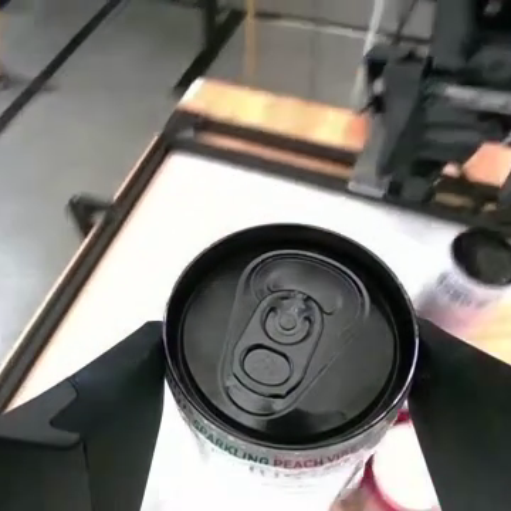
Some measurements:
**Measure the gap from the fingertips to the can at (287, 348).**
0.5 inches

